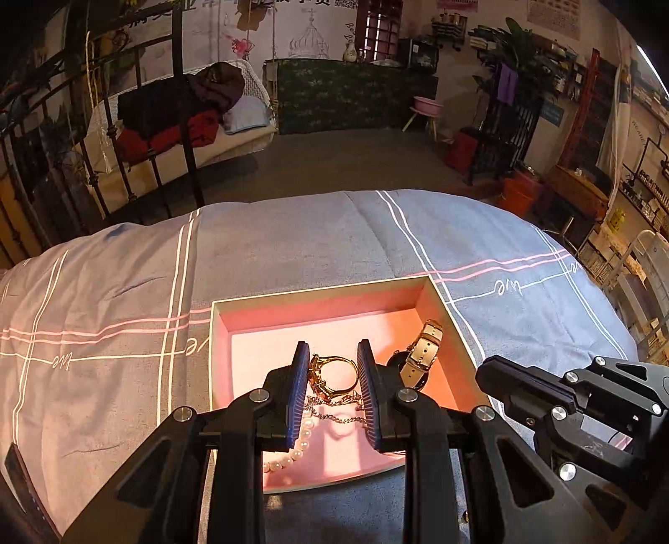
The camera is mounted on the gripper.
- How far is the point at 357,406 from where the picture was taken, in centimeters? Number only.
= 19.6
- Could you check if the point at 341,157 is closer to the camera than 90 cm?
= nope
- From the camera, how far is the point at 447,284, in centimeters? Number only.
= 29.0
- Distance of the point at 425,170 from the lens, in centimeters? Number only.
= 172.7
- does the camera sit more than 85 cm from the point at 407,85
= yep
